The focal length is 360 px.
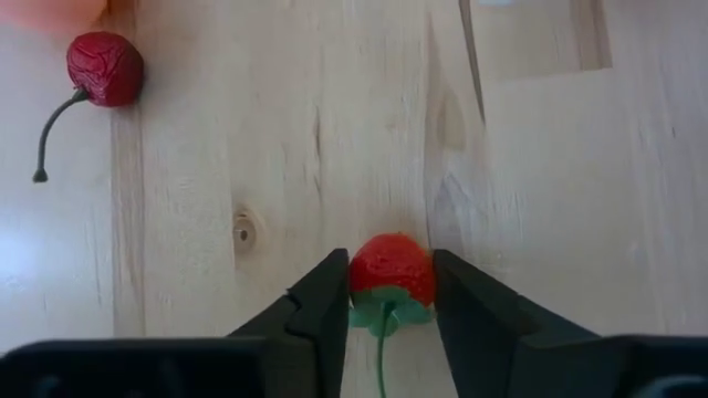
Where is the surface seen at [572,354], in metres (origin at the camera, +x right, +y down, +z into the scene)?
(0.028, 0.020, 0.047)

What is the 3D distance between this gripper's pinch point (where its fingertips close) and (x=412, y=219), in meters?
0.018

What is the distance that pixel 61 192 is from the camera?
0.128 m

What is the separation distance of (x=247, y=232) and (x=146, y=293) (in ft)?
0.134

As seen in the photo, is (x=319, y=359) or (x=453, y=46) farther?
(x=453, y=46)

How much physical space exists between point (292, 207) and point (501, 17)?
97 millimetres

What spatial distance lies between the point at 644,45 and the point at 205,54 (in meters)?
0.150

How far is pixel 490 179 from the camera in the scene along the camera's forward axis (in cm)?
11.7

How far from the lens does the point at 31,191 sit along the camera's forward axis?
0.129 metres

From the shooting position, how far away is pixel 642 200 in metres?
0.113

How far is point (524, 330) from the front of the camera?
0.200ft

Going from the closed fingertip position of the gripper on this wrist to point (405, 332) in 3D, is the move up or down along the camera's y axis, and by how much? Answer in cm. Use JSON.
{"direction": "down", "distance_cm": 2.2}

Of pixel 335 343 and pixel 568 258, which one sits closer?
pixel 335 343

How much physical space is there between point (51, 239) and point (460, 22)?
0.163 m

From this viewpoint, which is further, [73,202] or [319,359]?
[73,202]

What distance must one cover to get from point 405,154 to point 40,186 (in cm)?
13.2

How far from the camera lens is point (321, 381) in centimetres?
6.7

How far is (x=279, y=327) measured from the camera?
0.200 ft

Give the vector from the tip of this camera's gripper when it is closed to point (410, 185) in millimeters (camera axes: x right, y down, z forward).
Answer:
(8, -25, 9)

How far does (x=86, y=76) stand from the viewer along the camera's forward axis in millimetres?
116

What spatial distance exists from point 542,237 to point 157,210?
130mm

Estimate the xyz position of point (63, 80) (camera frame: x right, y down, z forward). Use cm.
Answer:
(-10.9, -4.6, 13.2)

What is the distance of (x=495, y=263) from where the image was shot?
11.4cm

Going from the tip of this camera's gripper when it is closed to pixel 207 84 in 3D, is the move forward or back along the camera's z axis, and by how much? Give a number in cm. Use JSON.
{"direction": "forward", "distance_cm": 1.8}

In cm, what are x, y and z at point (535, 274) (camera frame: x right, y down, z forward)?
(5.7, 2.3, 11.3)
